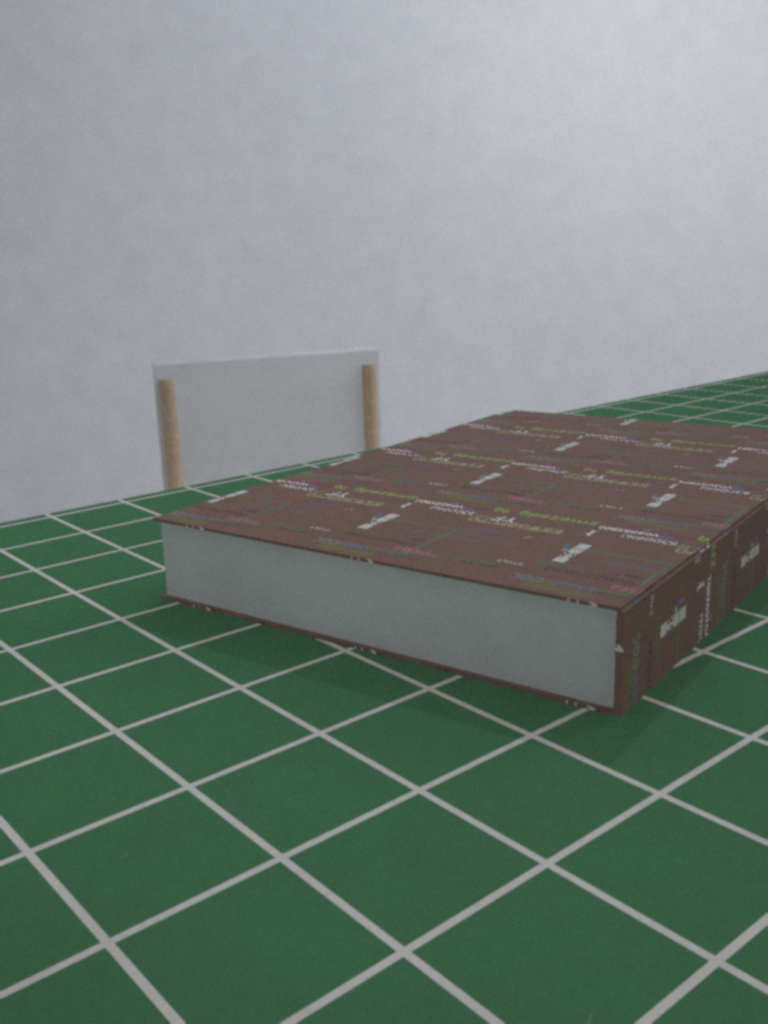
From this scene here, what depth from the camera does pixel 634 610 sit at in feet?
0.81

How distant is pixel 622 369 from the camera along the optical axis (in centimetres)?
284.9

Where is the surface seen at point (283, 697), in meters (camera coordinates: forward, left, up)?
(0.267, 0.027, -0.050)

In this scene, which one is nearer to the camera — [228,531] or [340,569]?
[340,569]

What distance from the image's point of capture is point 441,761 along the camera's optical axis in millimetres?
231

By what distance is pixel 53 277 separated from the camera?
230.0 centimetres

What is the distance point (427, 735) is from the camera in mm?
244

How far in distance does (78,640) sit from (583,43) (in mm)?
2667

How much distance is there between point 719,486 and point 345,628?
0.15m

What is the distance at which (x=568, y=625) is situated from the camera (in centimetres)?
25.4

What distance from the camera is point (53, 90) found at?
7.252 ft

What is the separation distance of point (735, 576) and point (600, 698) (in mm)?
87

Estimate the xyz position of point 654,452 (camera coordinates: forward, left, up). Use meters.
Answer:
(0.414, -0.112, 0.025)

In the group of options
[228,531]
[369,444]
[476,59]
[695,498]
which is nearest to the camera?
[228,531]

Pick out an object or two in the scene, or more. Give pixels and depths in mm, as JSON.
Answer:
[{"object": "book", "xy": [499, 550], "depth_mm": 290}]

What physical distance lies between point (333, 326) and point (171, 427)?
86.1 centimetres

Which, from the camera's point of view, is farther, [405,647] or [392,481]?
[392,481]

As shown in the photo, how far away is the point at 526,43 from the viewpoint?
253.5 centimetres
